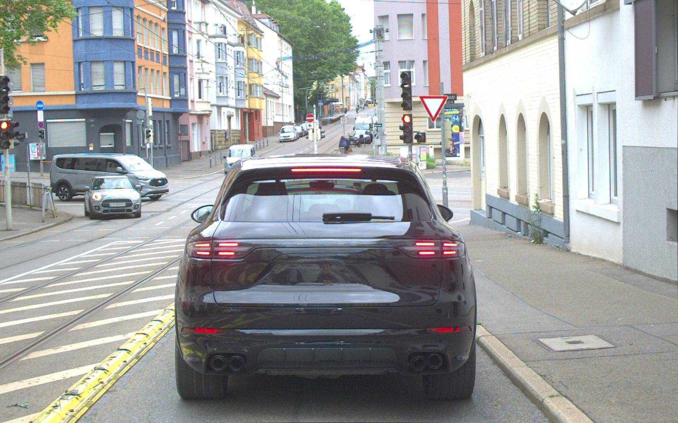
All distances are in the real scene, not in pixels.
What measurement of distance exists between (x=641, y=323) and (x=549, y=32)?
12.6 metres

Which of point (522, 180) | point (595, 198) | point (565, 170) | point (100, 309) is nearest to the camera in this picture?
point (100, 309)

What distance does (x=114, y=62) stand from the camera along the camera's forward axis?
74.4 m

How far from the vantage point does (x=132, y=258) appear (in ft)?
75.6

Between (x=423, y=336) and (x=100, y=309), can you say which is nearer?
(x=423, y=336)

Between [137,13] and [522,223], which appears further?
[137,13]

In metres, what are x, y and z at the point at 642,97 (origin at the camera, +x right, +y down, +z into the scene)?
(4.03, -1.44, 15.95)

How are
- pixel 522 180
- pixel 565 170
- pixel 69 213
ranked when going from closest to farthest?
pixel 565 170 < pixel 522 180 < pixel 69 213

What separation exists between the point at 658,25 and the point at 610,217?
4199mm

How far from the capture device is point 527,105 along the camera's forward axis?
26.0 meters

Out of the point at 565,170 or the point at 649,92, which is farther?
the point at 565,170

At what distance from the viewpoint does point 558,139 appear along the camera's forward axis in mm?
23515

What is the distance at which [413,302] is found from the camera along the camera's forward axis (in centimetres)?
718

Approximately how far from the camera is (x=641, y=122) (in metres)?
15.9

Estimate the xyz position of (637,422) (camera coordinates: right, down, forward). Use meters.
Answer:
(1.75, 1.25, 7.06)

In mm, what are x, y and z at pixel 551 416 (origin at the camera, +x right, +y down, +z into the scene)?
(1366, 1321, 7691)

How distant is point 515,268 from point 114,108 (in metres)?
59.6

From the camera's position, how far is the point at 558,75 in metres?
22.6

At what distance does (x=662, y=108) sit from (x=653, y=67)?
0.53 meters

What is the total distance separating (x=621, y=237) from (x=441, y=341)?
11.2 meters

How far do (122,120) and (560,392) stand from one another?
69364 millimetres

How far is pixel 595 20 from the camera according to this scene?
19.0 metres

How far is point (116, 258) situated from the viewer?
23268mm
